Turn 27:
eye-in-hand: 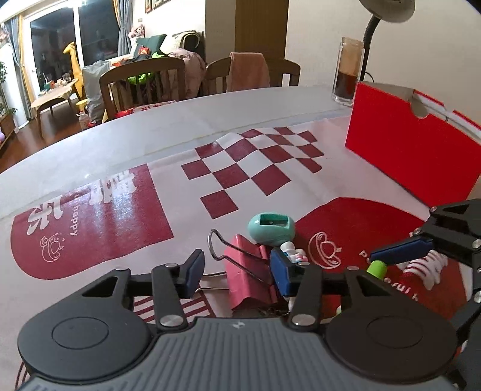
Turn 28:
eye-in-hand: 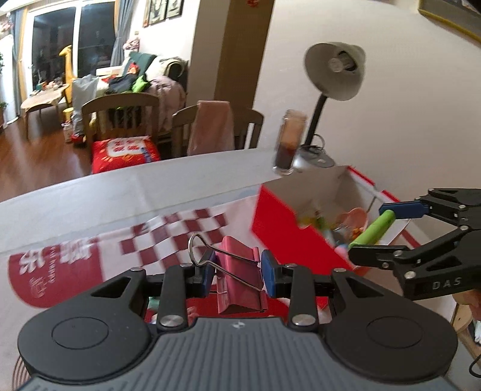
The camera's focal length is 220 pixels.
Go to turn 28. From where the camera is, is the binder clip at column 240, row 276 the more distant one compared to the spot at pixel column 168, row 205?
nope

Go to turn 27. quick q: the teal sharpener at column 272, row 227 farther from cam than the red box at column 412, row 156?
nope

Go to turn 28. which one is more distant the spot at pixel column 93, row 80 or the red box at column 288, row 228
the spot at pixel column 93, row 80

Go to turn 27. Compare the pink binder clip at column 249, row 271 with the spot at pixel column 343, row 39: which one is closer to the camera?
the pink binder clip at column 249, row 271

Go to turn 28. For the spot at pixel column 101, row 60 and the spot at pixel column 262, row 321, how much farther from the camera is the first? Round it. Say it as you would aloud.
three hundred two centimetres

